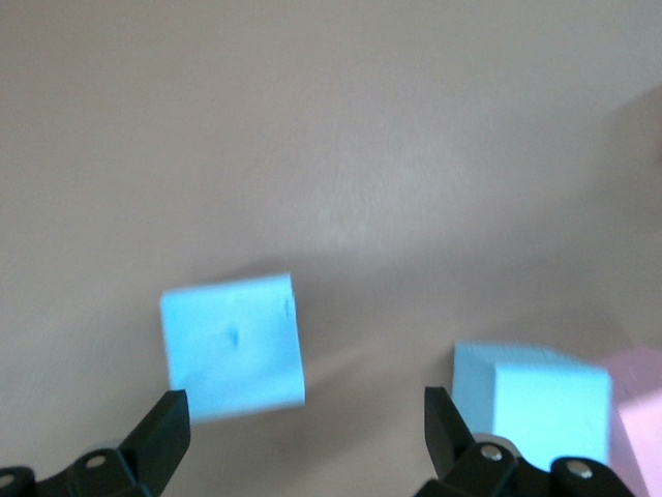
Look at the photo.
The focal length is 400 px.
how much to move the arm left or right and up or down so it lines up with the light blue block near (231,337)
Give it in cm.
Left by 3.6 centimetres / up by 1.8 centimetres.
what is distance of the purple block near (635,368) to the camera
Give it in cm.
25.6 centimetres.
Tell me the sideways offset of the purple block near (635,368) relative to the end effector. Give it in cm.
Right by 20.6 centimetres.
Compute the depth of the light blue block near (231,337) in camera coordinates. Give it in cm.
18.2 centimetres.
